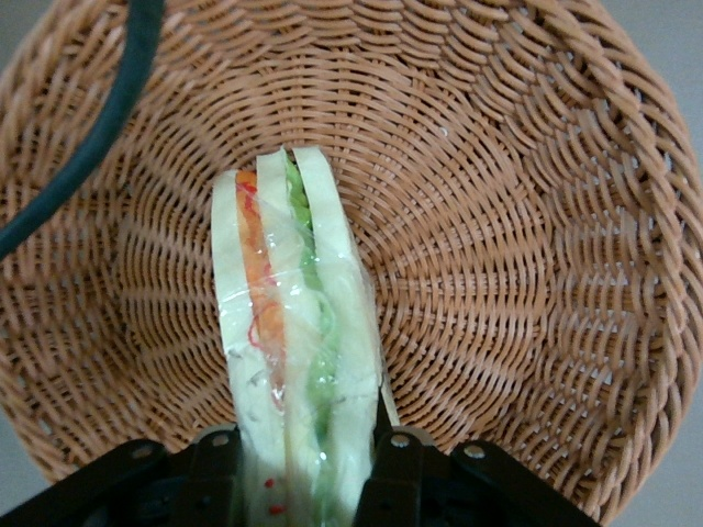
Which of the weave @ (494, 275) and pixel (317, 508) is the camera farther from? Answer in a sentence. In terms of distance to the camera, between the weave @ (494, 275) and pixel (317, 508) the larger belongs to the weave @ (494, 275).
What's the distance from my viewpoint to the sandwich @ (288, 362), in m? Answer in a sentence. From the viewpoint of this photo, the sandwich @ (288, 362) is 0.122 m away.
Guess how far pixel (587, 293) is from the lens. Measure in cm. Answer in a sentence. Relative to the camera, pixel (587, 293) sits at a depth of 17.8 cm.
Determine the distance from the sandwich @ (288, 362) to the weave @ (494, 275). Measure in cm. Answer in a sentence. The real-world distance between the sandwich @ (288, 362) and the weave @ (494, 275) is approximately 11.2 cm.
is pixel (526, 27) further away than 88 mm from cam yes
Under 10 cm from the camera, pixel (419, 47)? no
